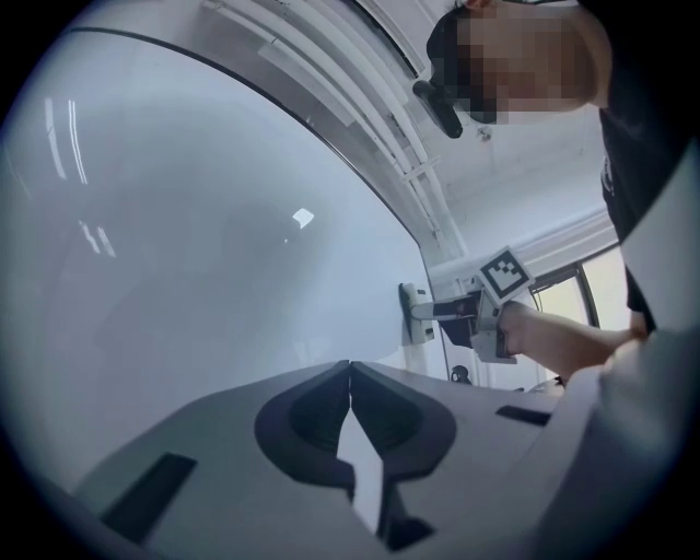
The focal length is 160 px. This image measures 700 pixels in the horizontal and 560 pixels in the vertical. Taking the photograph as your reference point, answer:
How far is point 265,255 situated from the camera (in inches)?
4.73

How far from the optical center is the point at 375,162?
5.286ft

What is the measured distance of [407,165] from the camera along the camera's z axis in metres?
1.248

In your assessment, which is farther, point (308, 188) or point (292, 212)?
point (308, 188)

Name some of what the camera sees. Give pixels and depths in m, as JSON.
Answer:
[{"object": "eraser", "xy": [409, 318], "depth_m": 0.291}]

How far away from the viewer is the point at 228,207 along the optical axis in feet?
0.341

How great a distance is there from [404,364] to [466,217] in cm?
246.3

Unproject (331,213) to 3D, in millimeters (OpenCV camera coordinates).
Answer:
(-26, -89, 211)

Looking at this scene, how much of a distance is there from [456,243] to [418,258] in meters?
1.578

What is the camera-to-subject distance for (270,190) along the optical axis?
141 mm

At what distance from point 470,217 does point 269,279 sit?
259.4cm

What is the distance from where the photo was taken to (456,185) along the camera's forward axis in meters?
1.951

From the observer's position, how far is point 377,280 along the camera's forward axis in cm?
25.5

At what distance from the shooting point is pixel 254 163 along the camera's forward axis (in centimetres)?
13.2

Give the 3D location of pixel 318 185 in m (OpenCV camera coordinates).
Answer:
(-0.044, -0.131, 0.207)

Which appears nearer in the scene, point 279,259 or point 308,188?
point 279,259

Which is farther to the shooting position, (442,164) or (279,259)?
(442,164)

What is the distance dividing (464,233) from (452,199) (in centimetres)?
64.6
